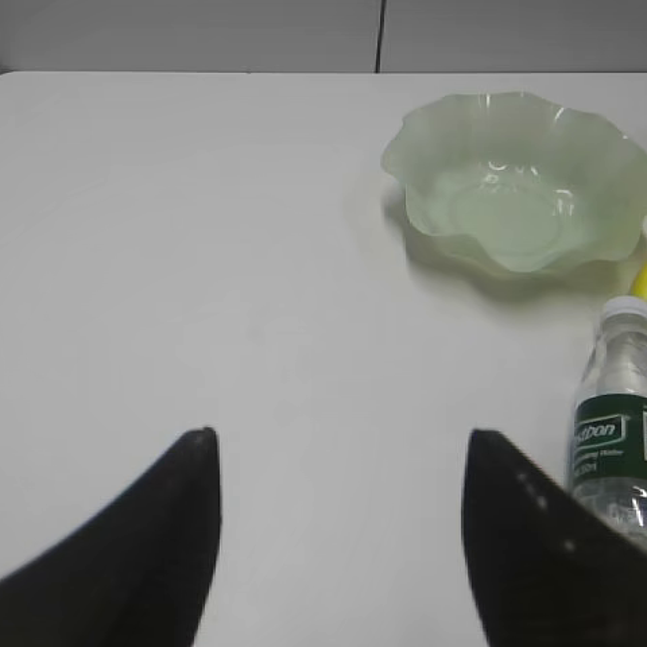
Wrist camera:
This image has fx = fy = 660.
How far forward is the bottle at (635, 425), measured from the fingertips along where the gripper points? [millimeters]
About 203 mm.
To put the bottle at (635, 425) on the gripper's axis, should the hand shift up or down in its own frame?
Down.
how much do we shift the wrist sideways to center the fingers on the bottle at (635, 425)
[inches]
6.2 in to the right.
